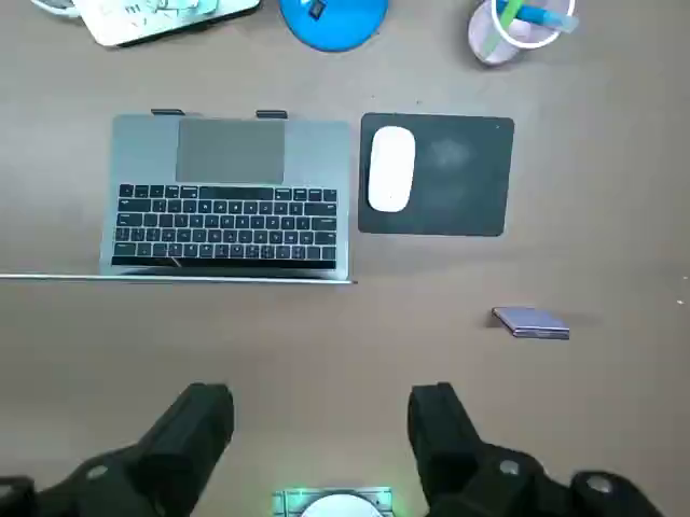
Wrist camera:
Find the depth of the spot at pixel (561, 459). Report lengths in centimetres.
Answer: about 67.9 cm
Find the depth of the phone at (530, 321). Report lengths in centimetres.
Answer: about 55.3 cm
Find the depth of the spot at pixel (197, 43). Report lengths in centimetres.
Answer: about 53.7 cm
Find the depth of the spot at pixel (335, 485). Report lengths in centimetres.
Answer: about 68.6 cm
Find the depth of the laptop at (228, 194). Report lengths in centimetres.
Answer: about 52.5 cm
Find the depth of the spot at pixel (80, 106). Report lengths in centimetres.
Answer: about 55.1 cm
